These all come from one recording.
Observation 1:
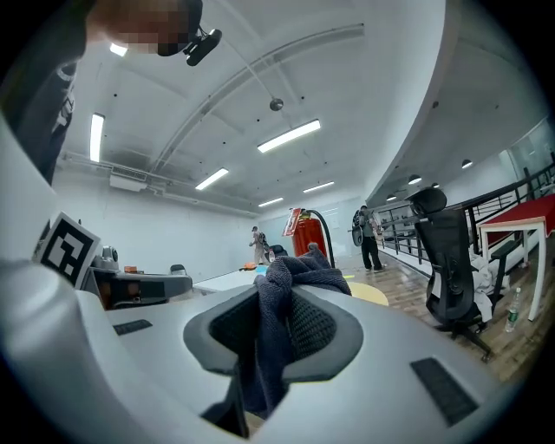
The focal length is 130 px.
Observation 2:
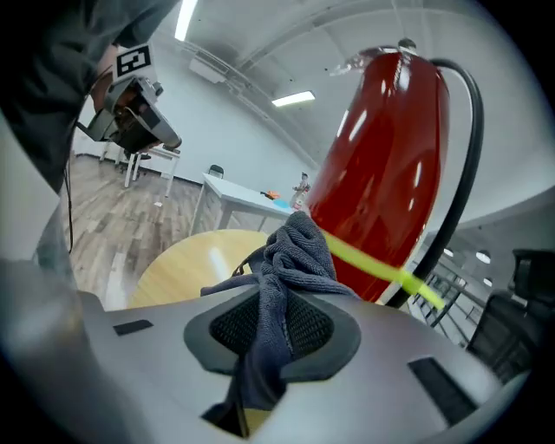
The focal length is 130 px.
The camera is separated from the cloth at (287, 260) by 0.1 m.
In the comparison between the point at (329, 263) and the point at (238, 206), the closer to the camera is the point at (329, 263).
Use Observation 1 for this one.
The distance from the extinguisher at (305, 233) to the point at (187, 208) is 4.8 m.
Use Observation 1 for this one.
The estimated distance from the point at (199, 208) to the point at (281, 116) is 4.1 m.
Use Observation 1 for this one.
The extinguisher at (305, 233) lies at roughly 0.5 m from the camera.
